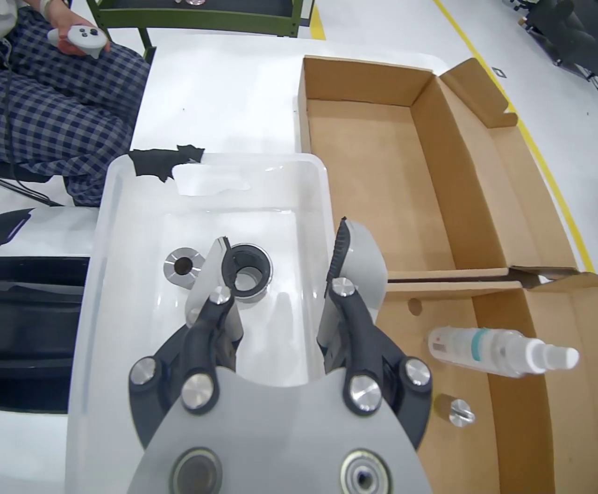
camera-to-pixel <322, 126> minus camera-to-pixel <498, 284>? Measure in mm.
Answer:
132 mm.
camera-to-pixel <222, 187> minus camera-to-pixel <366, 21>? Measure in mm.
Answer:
-1337 mm.
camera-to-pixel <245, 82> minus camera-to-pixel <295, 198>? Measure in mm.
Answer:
100 mm.
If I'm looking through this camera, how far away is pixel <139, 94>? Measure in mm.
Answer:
508 mm.
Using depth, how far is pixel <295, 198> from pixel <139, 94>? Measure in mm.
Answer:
515 mm.
